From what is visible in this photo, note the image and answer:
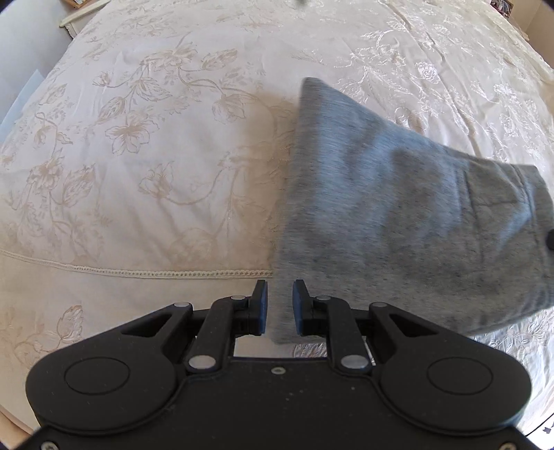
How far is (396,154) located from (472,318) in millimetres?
184

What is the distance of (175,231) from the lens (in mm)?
238

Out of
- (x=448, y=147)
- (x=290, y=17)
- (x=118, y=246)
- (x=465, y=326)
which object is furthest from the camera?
(x=290, y=17)

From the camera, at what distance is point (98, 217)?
24.0 centimetres

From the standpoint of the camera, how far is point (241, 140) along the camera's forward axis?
27.0 centimetres

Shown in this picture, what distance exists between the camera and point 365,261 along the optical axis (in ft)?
0.666

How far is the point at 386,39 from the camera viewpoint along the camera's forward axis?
355mm

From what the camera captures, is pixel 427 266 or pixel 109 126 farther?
pixel 109 126

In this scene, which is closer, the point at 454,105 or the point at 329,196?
the point at 329,196

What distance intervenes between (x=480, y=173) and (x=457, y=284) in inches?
6.02

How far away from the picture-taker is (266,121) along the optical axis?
0.279 metres

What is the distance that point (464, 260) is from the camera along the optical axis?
0.211 meters

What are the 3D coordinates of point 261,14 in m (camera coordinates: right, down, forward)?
(-0.036, -0.409, 0.373)

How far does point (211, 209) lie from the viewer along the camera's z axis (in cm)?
24.5

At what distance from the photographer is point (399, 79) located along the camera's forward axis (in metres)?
0.314

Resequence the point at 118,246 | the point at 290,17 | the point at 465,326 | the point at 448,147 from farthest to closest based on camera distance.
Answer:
the point at 290,17 → the point at 448,147 → the point at 118,246 → the point at 465,326

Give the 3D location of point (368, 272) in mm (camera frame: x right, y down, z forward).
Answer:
(72, 38, 201)

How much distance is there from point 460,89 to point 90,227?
1.944ft

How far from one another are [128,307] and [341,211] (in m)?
0.215

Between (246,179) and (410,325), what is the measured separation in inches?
8.33

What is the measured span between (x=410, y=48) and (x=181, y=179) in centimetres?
45.5

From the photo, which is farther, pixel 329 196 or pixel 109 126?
pixel 109 126

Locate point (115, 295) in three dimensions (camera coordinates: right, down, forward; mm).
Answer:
(-164, 68, 213)
